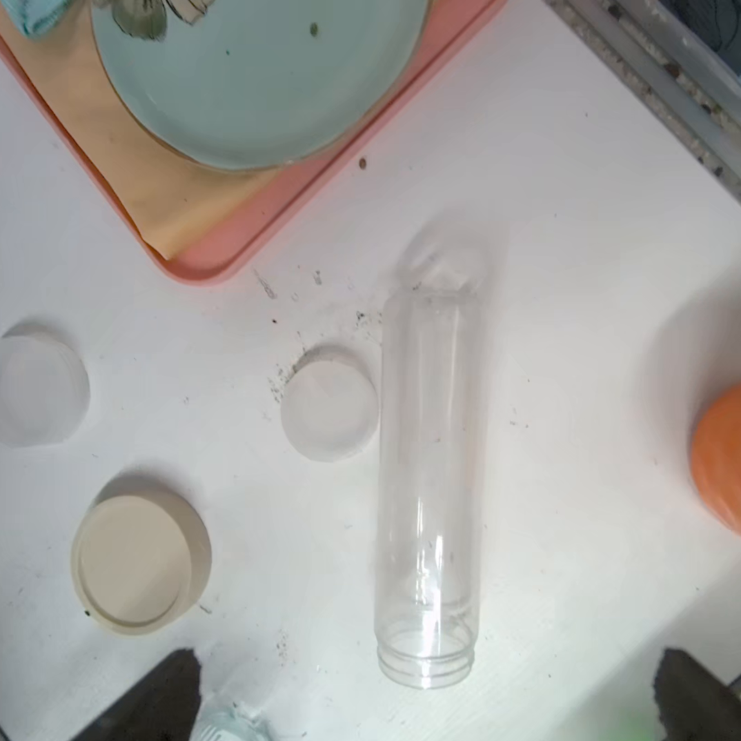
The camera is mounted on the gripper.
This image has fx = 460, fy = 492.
Tell me how much farther the gripper must advance to line up with the teal plate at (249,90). No need to be exact. -> 25 cm ahead.
What planar move lines the claw up with the teal plate, no forward motion? No need to be exact. -> The move is 10 cm left and 12 cm up.
lateral offset of the pink tray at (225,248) from the gripper fingers? No need to be exact. -> Something like 12 cm left.
